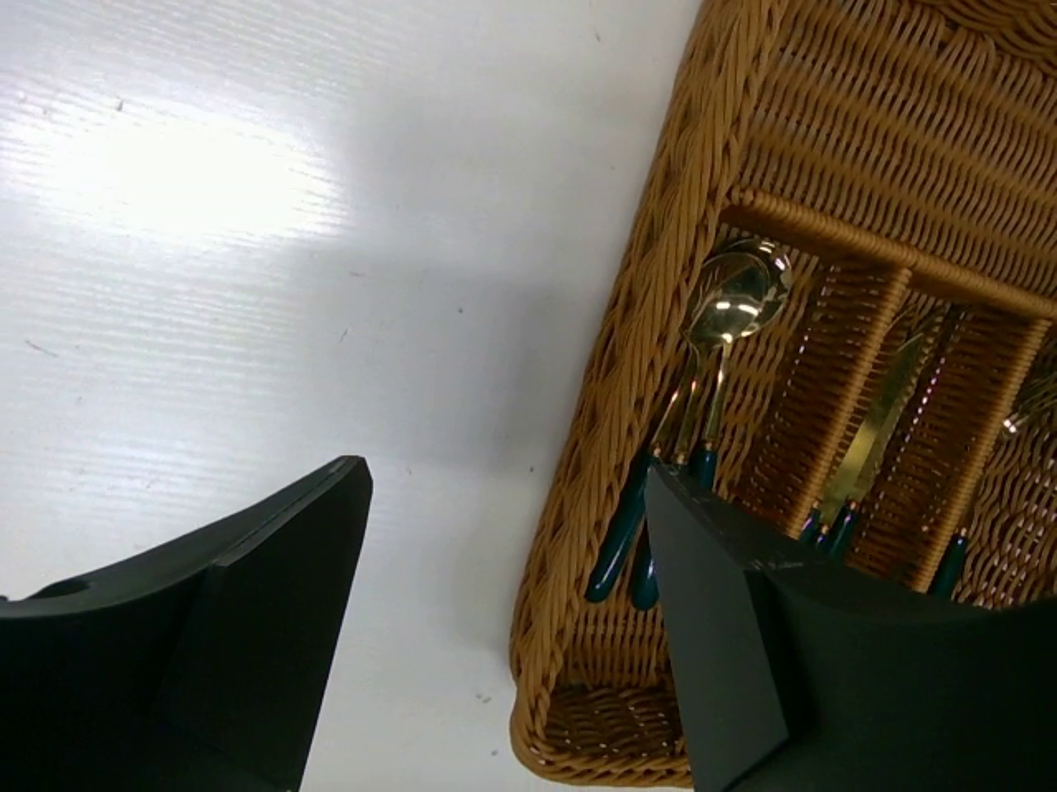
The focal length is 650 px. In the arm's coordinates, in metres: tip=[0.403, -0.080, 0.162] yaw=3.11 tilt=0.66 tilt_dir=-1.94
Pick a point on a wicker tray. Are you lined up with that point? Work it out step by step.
Wicker tray: pixel (613, 380)
Where the gripper would land if lowered straight down: (432, 354)
Gap right in the picture ≈ 0.070 m
Gap up in the picture ≈ -0.006 m
Picture right, in the arm's axes = (cos(yaw), sin(yaw)) = (cos(3.11), sin(3.11)) = (-1.000, 0.032)
Picture up, in the arm's axes = (-sin(yaw), cos(yaw)) = (-0.032, -1.000)
Move = gap right × picture right + gap up × picture up = 0.070 × (-1.000, 0.032) + (-0.006) × (-0.032, -1.000) = (-0.070, 0.008) m
Goal = tip + move = (0.403, -0.080) + (-0.070, 0.008) = (0.333, -0.072) m
Distance to move = √((-0.070)² + 0.008²) = 0.070 m
Lined up (within 0.02 m)? 0.070 ≥ 0.02, so no
